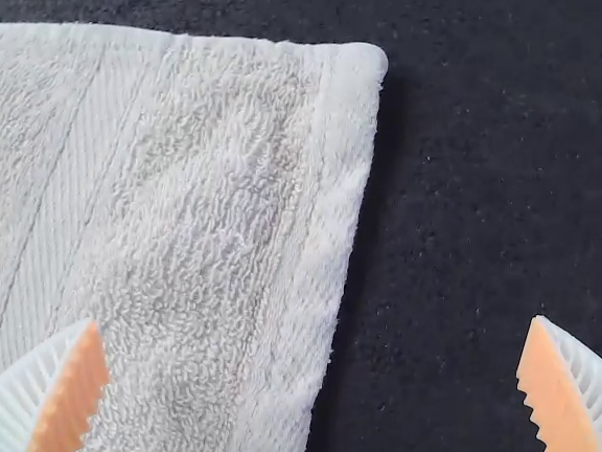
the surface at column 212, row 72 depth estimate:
15.6 centimetres.
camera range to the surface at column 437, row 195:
14.3 centimetres.
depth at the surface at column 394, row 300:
13.5 centimetres.
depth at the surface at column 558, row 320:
13.1 centimetres.
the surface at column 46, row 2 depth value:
17.6 centimetres.
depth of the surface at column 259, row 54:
15.6 centimetres.
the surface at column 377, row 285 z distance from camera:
13.7 centimetres.
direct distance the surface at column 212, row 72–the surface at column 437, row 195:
7.0 centimetres.
